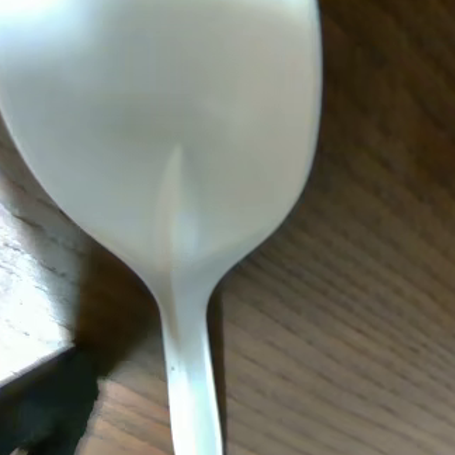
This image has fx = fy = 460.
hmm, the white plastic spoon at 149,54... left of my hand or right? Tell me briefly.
To line up with the white plastic spoon at 149,54, the gripper must shift left.

